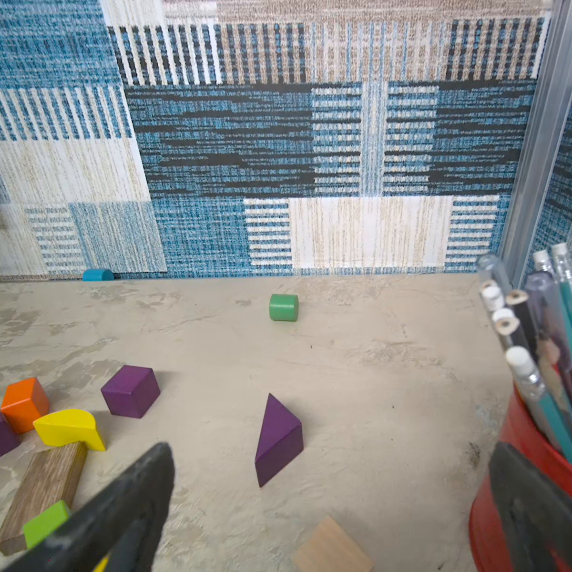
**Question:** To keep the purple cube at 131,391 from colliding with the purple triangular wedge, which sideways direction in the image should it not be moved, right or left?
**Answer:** right

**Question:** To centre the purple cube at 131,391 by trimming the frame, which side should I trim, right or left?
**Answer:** right

